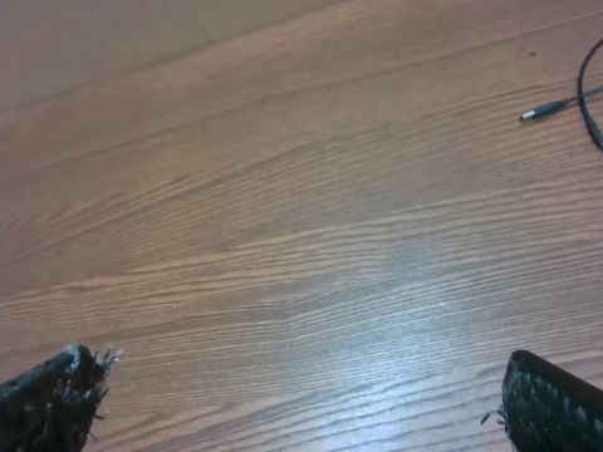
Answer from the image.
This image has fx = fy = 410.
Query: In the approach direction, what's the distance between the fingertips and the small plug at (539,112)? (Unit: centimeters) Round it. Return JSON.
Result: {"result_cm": 37}
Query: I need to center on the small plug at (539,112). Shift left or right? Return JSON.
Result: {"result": "right"}
